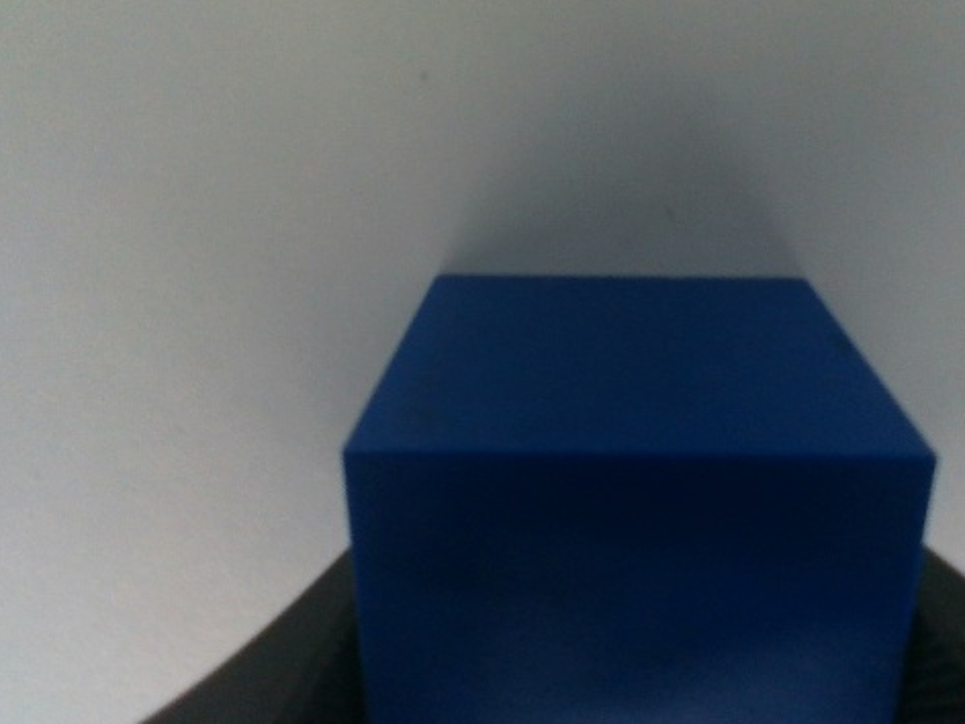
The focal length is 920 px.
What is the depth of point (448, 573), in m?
0.088
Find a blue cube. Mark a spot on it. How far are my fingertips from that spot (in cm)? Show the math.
Where the fingertips would meet: pixel (617, 583), depth ≈ 11.9 cm
Blue cube: pixel (640, 457), depth ≈ 8.4 cm
Forward = object depth - fingertip depth = 8.4 - 11.9 = -3.5 cm
Right of the fingertips ≈ 0.1 cm
Down from the fingertips ≈ -2.0 cm
Total distance = √(forward² + right² + down²) = √((-3.5)² + 0.1² + (-2.0)²) = 4.0 cm
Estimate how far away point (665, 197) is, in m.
0.124
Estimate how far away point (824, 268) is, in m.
0.127
